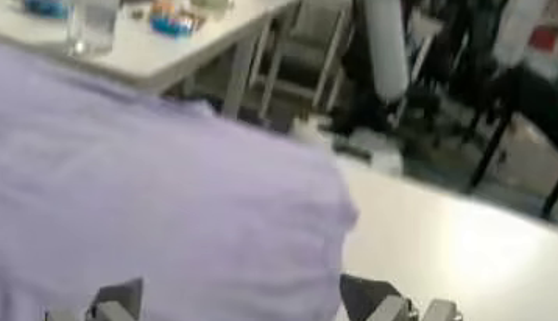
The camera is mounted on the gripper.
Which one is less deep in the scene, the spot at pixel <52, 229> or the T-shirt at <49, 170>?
the spot at pixel <52, 229>
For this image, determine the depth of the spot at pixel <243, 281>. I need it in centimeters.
30.5 cm.
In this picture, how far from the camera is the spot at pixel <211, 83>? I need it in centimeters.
Looks like 289.1 cm.
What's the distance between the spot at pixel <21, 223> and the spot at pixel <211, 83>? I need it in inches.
That's roughly 103.8 in.
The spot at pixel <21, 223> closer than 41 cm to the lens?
Yes
